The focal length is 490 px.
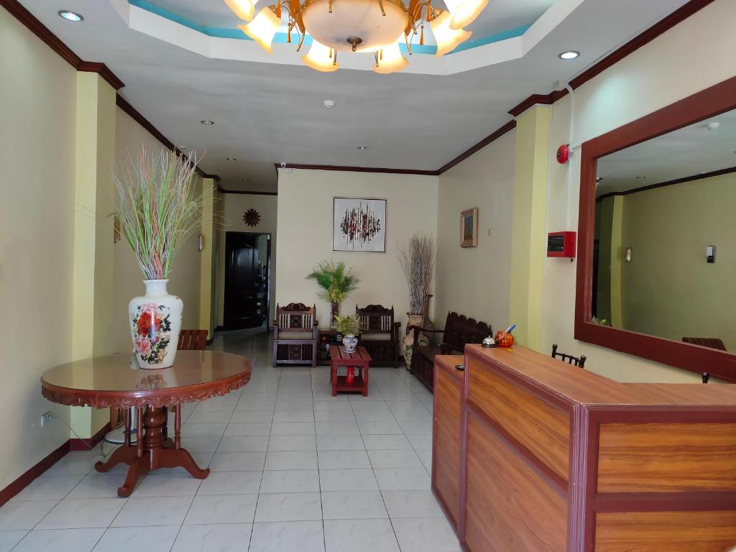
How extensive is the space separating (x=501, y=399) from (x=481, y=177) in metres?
3.98

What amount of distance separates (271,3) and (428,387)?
4223 mm

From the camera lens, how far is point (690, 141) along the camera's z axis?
2.58m

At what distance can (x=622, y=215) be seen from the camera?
10.1 ft

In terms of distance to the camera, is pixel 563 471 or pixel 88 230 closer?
pixel 563 471

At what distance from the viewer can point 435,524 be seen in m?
2.71

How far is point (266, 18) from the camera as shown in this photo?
212 centimetres

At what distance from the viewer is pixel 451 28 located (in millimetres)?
1852

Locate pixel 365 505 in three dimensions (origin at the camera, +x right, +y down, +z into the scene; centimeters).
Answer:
(-2, 137, 291)

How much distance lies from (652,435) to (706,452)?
0.17 metres

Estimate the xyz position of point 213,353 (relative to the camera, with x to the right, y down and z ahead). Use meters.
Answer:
(-1.16, 0.58, 3.65)

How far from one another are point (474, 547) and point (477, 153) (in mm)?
4430

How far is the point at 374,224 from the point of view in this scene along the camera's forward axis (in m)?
7.26

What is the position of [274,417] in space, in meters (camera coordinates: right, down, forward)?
(-0.87, 1.33, 4.58)

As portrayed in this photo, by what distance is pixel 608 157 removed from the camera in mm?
3230

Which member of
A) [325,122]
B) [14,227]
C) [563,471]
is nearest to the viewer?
[563,471]

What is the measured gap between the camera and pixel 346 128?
5.14 meters

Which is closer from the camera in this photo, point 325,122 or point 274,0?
point 274,0

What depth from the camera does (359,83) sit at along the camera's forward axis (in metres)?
3.84

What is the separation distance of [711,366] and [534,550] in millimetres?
1377

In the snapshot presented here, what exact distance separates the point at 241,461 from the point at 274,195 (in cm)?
715

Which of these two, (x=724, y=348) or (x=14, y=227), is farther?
(x=14, y=227)

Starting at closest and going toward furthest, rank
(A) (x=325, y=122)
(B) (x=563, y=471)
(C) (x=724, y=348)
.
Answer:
(B) (x=563, y=471) < (C) (x=724, y=348) < (A) (x=325, y=122)
